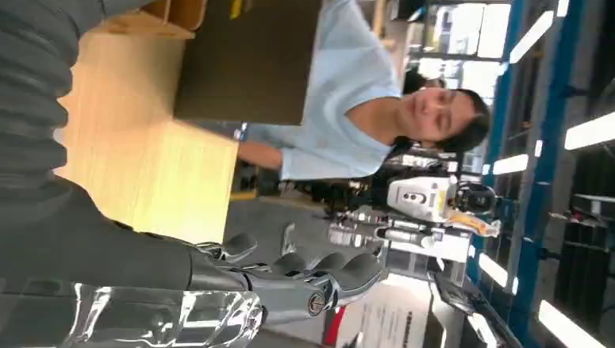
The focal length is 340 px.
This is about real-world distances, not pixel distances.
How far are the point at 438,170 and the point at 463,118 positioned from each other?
1.26 m

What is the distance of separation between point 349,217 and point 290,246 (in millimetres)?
1644

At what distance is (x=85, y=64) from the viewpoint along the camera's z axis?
0.39 m

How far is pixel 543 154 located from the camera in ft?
12.81

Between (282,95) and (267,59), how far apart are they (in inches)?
2.23

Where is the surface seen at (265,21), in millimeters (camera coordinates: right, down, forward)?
(-53, -191, 426)

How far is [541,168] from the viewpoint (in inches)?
153.74

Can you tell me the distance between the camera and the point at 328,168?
1.06m

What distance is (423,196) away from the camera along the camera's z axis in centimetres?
205.9

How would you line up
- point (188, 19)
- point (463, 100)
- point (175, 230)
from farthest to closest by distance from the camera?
point (463, 100) > point (175, 230) > point (188, 19)

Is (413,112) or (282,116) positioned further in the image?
(413,112)

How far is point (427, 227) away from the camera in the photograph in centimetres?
222.4

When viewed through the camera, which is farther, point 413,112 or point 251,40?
point 413,112

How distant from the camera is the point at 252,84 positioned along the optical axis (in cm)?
42.6

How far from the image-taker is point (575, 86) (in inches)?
151.18

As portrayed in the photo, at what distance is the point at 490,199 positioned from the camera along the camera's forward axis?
6.954ft

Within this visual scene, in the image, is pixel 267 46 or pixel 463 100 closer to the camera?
pixel 267 46

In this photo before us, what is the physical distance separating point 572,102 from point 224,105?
15.081 feet

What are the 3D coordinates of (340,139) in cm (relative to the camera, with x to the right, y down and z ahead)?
(9.8, -10.4, 103.0)

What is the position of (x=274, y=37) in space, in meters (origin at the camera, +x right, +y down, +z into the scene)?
(-0.040, -0.165, 0.413)

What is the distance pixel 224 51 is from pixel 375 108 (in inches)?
23.91

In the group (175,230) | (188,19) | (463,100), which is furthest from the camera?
(463,100)

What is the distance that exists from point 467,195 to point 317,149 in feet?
4.72
